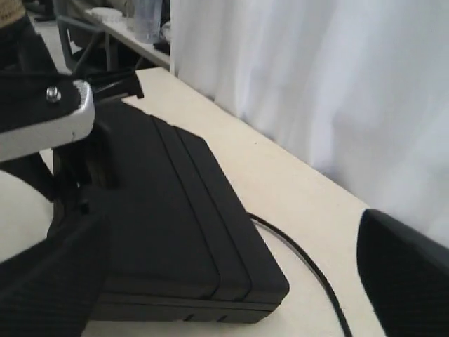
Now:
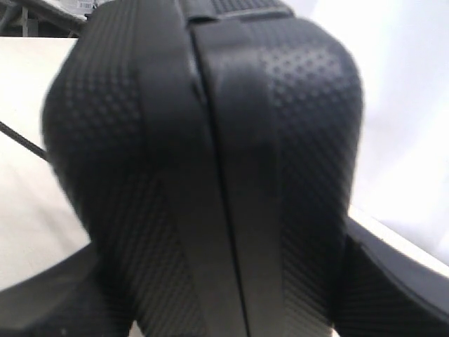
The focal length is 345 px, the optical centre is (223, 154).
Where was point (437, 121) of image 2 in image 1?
[410, 145]
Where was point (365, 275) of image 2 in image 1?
on the gripper
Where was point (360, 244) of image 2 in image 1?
on the gripper
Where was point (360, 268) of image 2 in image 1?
on the gripper
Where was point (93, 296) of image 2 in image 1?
on the gripper
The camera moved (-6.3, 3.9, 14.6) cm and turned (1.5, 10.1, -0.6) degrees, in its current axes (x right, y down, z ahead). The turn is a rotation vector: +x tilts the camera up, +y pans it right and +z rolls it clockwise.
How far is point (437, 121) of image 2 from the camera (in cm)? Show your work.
In image 1: (410, 145)
Lens distortion: small
With the camera's turn undone = (410, 145) rotated by (-1.5, -10.1, 0.6) degrees = (337, 156)
Disparity in x = 337 - 437 = -100 px
Pixels from centre = 337 - 223 = 114 px
Depth = (focal length × move right - pixels from centre × move ahead) / disparity = (345 × (-6.3) - 114 × 14.6) / (-100) = (-2173.5 - 1664.4) / (-100) = -3837.9 / (-100) = 38.4 cm
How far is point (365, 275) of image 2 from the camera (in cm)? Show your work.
In image 1: it moves with the camera, so can't triangulate
Estimated depth ≈ 8.2 cm
